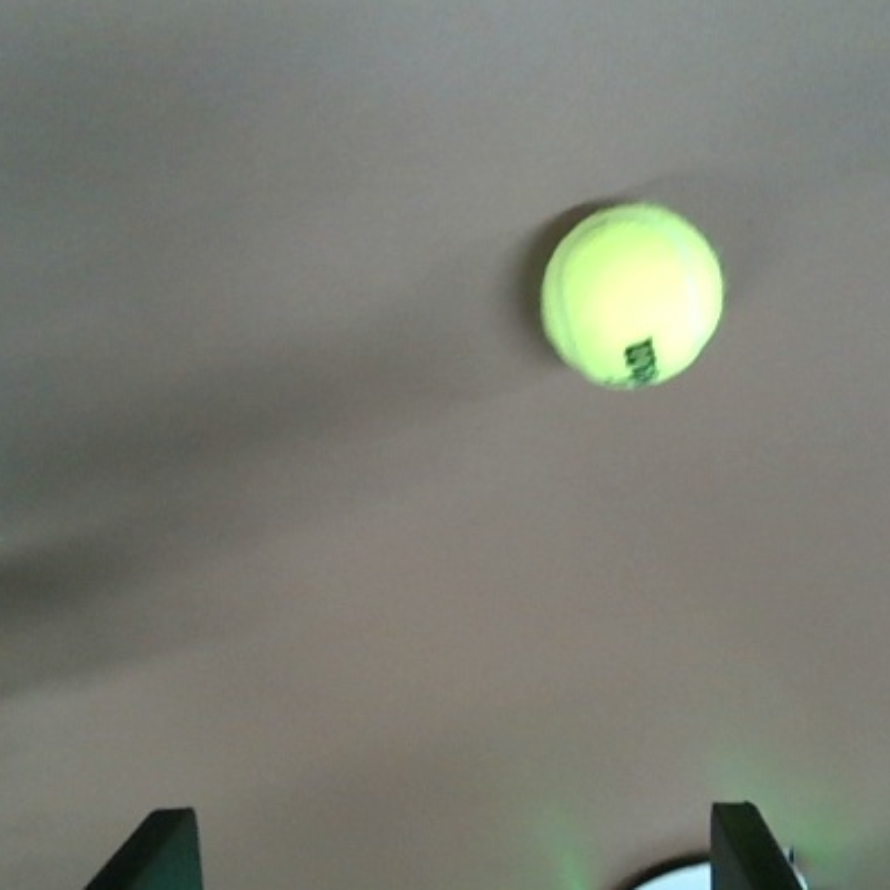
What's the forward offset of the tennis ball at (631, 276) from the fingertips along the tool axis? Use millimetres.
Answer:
156 millimetres in the pointing direction.
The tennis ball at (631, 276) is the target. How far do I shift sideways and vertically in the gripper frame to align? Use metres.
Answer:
The gripper should go 0.053 metres right and 0.122 metres up.
